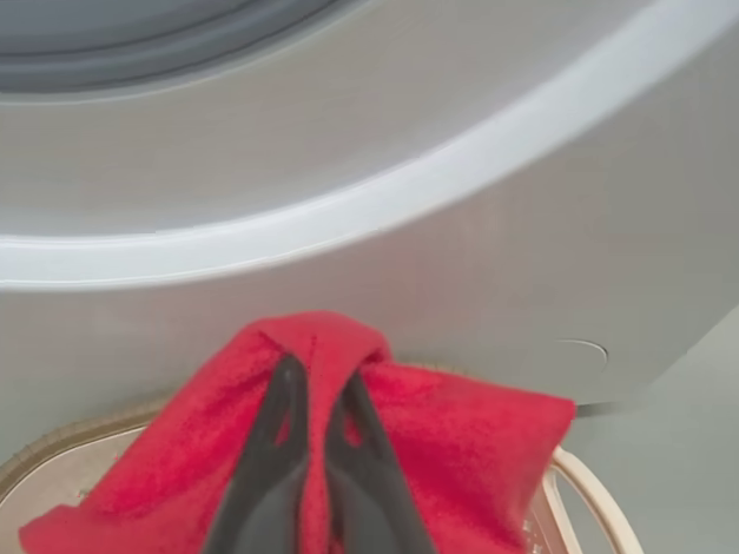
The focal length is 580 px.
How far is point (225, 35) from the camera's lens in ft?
0.468

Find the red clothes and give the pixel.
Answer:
[473,446]

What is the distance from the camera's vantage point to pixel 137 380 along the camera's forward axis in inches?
9.26

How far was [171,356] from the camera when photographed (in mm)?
227

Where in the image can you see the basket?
[620, 552]

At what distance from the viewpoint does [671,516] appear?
0.398 metres

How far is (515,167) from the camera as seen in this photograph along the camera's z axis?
0.555ft
